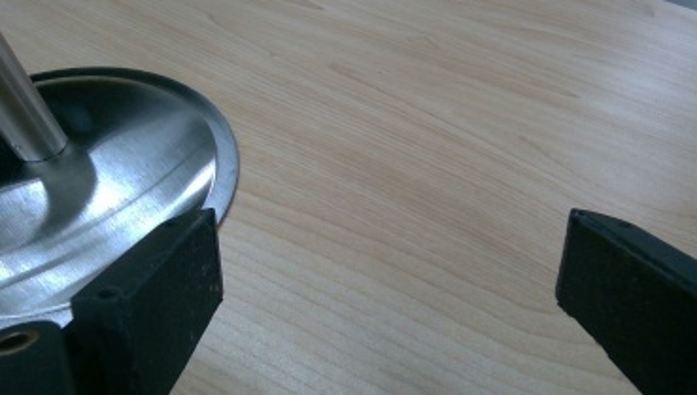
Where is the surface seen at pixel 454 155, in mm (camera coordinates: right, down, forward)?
(52, -20, 202)

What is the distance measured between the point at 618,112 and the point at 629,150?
0.032 meters

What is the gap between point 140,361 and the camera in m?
0.064

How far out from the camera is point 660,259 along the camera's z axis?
0.232 ft

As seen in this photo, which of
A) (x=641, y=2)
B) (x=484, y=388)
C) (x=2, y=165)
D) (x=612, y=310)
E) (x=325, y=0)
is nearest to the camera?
(x=612, y=310)

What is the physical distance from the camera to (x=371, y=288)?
0.154 meters

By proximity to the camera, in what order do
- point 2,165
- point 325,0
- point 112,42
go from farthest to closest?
point 325,0
point 112,42
point 2,165

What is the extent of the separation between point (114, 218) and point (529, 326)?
0.541 feet

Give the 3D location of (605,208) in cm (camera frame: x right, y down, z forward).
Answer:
(12.1, 0.5, 19.0)

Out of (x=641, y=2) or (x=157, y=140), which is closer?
(x=157, y=140)

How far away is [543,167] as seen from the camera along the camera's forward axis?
0.203 meters

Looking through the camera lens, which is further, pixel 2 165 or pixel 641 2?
pixel 641 2

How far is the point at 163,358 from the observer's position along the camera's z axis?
71mm

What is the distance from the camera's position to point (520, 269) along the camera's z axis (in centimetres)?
16.5

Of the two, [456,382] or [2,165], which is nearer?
[456,382]

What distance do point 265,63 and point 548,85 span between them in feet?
0.555

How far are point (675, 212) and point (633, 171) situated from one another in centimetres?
2.8

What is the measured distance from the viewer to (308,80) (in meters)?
0.229

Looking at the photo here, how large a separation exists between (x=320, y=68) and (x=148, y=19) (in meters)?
0.113

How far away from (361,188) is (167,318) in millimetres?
121

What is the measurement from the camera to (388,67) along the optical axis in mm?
243

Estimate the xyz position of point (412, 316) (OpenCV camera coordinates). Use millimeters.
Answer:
(23, 43, 149)

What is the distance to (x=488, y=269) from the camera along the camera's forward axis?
16.4 cm
